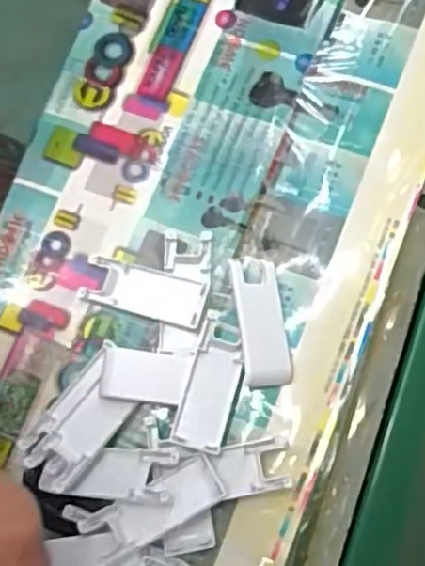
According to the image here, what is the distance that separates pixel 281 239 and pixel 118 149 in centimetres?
16.1

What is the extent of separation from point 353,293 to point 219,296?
0.11m

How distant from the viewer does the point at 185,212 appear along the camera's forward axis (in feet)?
1.98

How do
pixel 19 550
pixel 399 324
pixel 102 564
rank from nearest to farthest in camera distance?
1. pixel 19 550
2. pixel 102 564
3. pixel 399 324

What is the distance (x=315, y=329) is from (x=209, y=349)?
0.09 metres

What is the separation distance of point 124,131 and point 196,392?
0.24m

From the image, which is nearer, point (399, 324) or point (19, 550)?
point (19, 550)

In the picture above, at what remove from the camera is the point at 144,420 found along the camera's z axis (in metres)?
0.56

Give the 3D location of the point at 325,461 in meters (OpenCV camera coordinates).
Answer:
(0.088, 0.138, 0.536)

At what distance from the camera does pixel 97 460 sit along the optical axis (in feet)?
1.79

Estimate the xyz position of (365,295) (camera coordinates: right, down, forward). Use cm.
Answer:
(12.4, 1.1, 56.4)

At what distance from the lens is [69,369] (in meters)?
0.58

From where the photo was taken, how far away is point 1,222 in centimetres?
61.1

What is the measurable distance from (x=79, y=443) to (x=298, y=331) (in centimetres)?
19.2

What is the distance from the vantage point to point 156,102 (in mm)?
625

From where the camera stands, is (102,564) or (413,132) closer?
(102,564)

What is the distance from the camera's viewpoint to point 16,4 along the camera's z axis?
1549mm

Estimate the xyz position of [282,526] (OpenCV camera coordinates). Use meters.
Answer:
(0.054, 0.186, 0.527)

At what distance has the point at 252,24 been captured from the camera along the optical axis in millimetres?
636

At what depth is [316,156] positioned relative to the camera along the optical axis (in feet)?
1.99

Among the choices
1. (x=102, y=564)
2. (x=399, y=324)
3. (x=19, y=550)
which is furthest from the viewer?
(x=399, y=324)

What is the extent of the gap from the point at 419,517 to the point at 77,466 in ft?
0.90

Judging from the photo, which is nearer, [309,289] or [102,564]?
[102,564]
